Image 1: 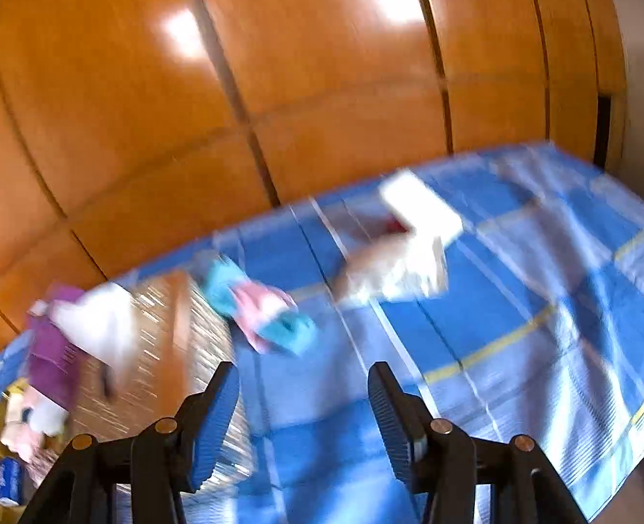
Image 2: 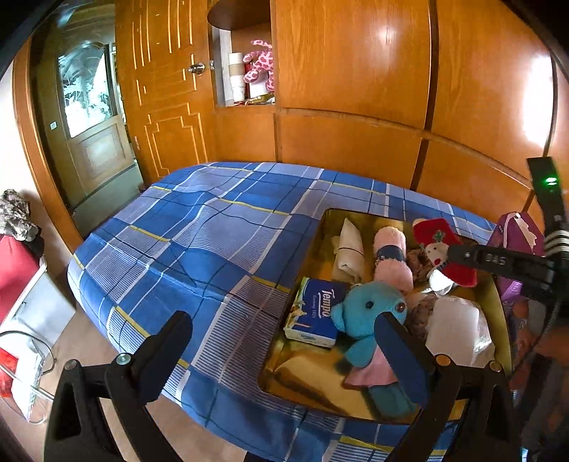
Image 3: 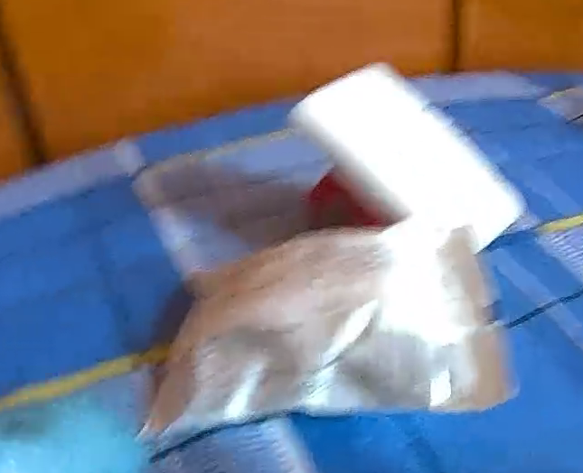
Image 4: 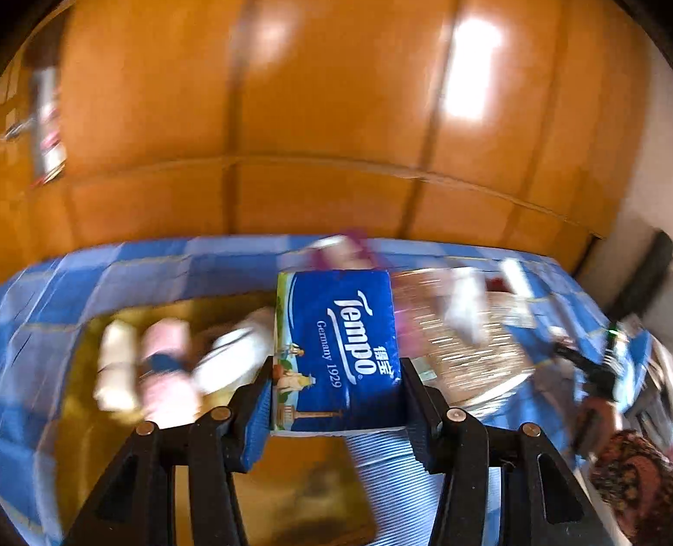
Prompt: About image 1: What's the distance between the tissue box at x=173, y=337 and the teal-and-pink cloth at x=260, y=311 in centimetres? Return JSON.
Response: {"value_cm": 9.8}

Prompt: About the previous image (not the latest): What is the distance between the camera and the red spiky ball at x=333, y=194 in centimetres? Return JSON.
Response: {"value_cm": 26.0}

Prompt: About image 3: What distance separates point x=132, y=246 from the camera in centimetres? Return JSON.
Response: {"value_cm": 27.2}

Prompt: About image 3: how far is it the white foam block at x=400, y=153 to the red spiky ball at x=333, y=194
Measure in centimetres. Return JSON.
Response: {"value_cm": 4.2}

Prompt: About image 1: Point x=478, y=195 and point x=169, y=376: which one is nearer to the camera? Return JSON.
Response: {"value": "point x=169, y=376"}

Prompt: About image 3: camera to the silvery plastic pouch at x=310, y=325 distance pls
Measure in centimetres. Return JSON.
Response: {"value_cm": 17.4}

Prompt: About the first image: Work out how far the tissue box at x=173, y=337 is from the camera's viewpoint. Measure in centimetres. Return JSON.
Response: {"value_cm": 17.2}

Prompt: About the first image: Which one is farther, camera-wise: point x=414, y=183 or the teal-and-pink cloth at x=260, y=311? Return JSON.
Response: {"value": "point x=414, y=183"}

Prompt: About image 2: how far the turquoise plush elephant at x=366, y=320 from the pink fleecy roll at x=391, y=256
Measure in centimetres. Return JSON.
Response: {"value_cm": 11.6}

